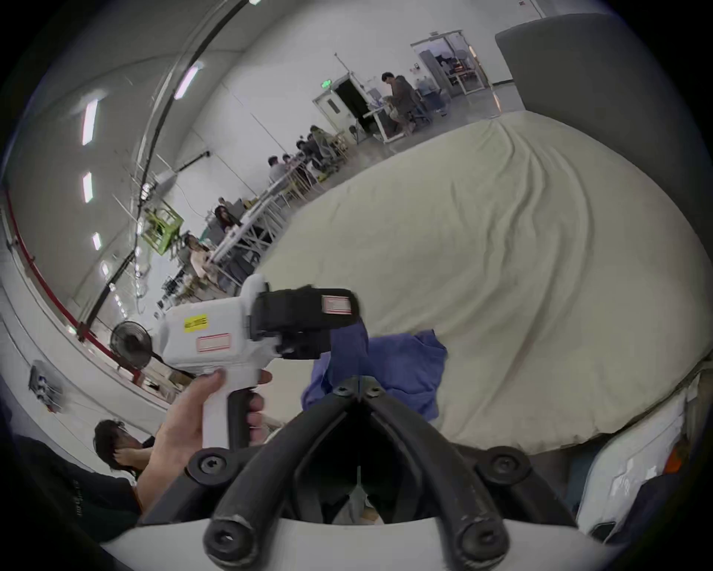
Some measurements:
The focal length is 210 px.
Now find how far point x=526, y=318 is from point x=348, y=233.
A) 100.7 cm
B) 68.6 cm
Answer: B
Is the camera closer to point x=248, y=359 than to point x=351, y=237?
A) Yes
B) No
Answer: A
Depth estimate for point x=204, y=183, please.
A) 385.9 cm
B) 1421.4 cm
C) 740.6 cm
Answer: C
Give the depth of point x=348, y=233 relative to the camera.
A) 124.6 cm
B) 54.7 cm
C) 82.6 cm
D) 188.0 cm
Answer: C
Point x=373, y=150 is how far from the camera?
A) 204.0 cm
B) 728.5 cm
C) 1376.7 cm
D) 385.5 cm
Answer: D
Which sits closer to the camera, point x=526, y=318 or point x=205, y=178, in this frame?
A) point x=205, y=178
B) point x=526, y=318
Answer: B
